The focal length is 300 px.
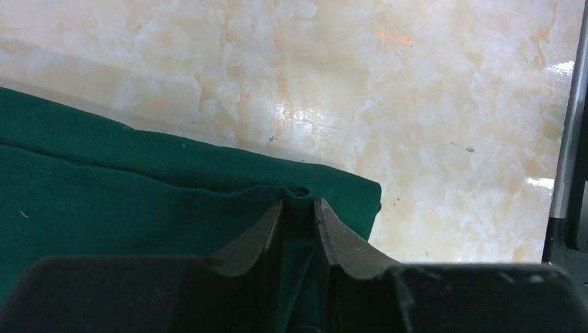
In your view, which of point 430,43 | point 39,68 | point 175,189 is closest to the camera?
point 175,189

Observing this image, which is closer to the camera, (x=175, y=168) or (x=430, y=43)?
(x=175, y=168)

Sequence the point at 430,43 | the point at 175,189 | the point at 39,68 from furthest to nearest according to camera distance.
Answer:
the point at 430,43 > the point at 39,68 > the point at 175,189

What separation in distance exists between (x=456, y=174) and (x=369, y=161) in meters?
0.075

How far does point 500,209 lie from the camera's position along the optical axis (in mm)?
248

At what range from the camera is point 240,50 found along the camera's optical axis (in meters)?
0.221

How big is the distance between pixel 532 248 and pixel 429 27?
8.07 inches

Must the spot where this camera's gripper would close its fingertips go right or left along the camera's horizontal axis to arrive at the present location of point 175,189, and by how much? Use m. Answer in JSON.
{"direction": "left", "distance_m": 0.058}

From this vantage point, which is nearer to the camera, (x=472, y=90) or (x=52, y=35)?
(x=52, y=35)

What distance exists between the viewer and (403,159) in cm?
23.6

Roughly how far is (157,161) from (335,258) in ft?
0.338

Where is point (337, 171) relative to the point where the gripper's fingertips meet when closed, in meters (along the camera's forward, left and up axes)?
(0.016, -0.021, 0.016)

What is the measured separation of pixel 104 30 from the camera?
20.8cm

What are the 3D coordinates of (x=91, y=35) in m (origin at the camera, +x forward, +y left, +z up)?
(0.207, 0.145, 0.092)

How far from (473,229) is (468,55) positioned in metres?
0.145

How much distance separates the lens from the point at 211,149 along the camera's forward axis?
0.495 feet

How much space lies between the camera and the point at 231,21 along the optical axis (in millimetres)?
221

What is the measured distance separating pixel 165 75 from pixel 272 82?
7.6 centimetres

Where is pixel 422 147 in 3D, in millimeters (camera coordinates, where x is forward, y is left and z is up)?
(239, -99, 15)

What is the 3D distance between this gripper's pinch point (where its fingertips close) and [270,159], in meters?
0.028

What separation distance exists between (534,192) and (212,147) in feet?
0.875

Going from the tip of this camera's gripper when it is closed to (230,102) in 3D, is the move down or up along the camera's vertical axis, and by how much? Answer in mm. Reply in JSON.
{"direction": "up", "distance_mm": 66}

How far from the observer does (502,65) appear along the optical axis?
0.829ft

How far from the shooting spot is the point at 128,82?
0.209m

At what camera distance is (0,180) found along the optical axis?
0.438ft

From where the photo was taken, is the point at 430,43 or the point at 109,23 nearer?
the point at 109,23

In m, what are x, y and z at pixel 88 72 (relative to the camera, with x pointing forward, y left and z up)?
(0.205, 0.146, 0.065)
